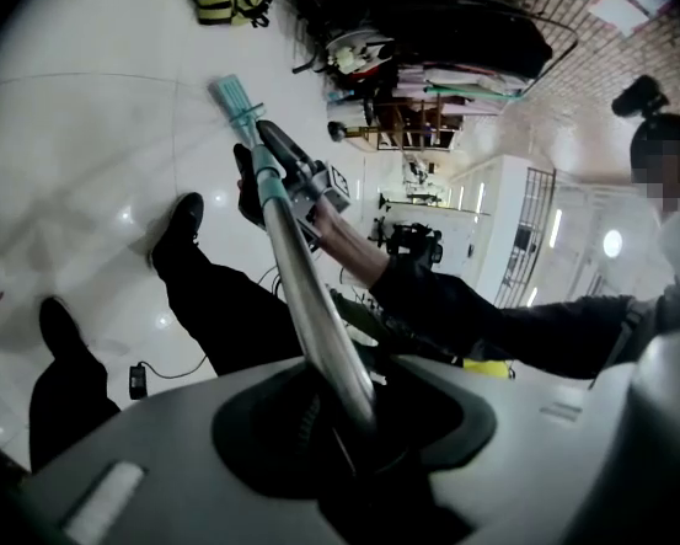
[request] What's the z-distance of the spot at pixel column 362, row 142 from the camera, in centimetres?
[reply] 147.3 cm.
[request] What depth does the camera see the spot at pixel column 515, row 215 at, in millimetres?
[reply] It's about 2688 mm away.
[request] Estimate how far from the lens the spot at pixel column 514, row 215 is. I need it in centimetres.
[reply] About 270.2 cm.
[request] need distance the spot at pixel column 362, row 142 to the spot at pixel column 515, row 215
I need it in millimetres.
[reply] Somewhere around 3440 mm.
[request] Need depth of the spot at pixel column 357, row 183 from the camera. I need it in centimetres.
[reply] Roughly 191.4 cm from the viewpoint.
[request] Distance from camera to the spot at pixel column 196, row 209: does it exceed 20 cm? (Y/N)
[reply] Y.
